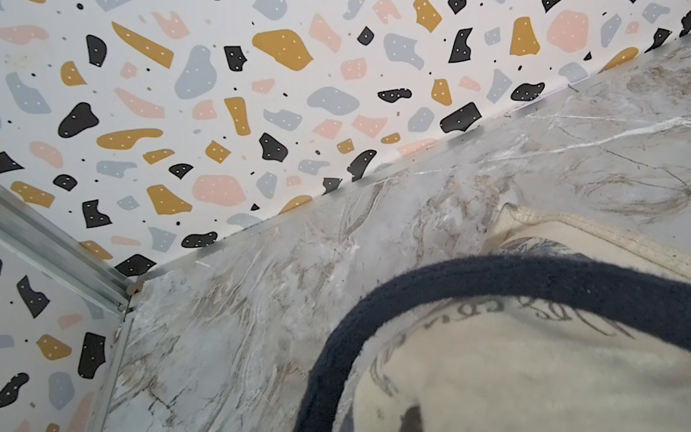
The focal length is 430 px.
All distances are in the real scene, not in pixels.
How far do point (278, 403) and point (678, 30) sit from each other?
656 millimetres

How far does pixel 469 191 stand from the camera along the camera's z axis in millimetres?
492

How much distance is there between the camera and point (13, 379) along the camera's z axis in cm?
55.8

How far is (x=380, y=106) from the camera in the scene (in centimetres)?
55.8

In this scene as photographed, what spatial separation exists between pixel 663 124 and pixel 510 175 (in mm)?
179

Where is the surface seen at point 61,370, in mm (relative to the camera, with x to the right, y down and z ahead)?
(-315, 163, 604)

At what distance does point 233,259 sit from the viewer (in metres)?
0.610

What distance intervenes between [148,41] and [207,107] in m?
0.084

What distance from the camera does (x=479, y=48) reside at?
0.514 meters

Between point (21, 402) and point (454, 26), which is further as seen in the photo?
point (21, 402)

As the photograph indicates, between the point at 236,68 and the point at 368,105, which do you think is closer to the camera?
the point at 236,68

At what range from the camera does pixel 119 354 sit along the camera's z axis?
1.966ft

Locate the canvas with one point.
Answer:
[598,418]

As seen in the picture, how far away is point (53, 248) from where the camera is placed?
2.032ft

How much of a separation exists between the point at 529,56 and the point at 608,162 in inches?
6.99

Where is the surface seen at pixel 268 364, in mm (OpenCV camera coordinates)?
(-70, 139, 480)

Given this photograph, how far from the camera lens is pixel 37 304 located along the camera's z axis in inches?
23.92
